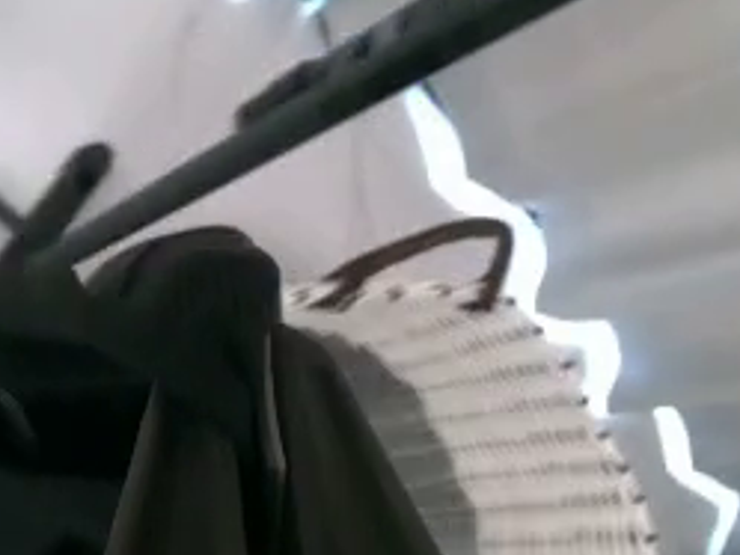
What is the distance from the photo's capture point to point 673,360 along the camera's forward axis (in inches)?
59.25

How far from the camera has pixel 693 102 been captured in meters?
1.211

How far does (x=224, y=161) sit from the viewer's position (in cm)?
57.8

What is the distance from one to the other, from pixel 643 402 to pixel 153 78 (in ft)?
3.049

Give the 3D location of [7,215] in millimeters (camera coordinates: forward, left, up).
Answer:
(910, 356, 65)

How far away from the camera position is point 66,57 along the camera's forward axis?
98.7cm

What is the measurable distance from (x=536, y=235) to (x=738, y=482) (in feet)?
1.909

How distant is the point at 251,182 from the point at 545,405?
0.497m

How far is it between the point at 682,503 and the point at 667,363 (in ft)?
0.847

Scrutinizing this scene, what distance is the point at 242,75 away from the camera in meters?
1.145

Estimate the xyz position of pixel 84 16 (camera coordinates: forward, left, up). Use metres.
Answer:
(1.010, 0.303, 0.279)

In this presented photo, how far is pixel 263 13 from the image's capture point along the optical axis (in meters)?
1.179

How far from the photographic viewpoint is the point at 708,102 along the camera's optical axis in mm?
1206

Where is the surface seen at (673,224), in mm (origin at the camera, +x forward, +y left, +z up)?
(1337, -370, 63)

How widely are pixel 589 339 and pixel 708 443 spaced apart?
29.9 centimetres

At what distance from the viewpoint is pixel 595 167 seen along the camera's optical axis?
1324 mm

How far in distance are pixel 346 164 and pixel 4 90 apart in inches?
17.77

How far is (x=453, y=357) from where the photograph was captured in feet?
2.530
